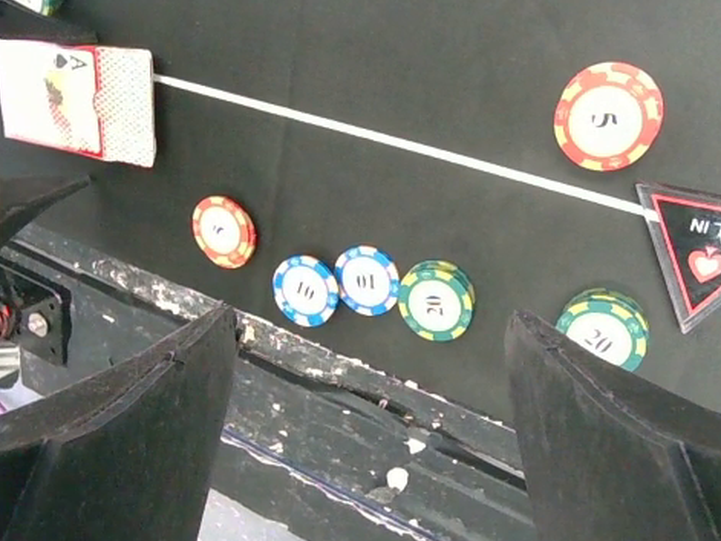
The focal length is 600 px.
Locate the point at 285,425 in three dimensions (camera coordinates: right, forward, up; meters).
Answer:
(-0.050, 0.407, -0.103)

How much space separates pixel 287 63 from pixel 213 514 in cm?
34.0

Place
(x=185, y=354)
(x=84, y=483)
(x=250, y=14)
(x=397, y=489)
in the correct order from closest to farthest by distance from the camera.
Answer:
1. (x=84, y=483)
2. (x=185, y=354)
3. (x=250, y=14)
4. (x=397, y=489)

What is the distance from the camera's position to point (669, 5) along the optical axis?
0.231 meters

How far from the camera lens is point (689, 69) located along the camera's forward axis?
0.235 m

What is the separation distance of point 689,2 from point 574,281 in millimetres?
128

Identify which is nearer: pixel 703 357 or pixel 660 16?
pixel 660 16

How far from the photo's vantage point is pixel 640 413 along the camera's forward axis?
0.083 m

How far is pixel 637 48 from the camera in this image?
0.790 ft

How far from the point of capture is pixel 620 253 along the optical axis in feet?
0.891

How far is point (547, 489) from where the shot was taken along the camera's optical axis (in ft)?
0.366

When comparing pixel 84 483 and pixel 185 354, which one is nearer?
pixel 84 483

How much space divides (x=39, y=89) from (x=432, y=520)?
1.187ft

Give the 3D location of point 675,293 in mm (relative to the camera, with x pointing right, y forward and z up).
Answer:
(139, 260, -10)

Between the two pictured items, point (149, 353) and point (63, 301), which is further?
point (63, 301)

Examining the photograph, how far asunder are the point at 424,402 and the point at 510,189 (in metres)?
0.139

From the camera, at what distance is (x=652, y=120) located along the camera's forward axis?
0.755ft

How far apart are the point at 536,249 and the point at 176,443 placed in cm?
22.0

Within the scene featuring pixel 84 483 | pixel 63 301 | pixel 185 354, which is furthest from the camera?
pixel 63 301

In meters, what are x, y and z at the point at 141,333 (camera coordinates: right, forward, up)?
(-0.159, 0.441, -0.045)

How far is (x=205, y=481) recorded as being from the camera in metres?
0.126

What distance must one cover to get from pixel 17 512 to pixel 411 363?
290 millimetres

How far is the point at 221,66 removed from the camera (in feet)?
1.088
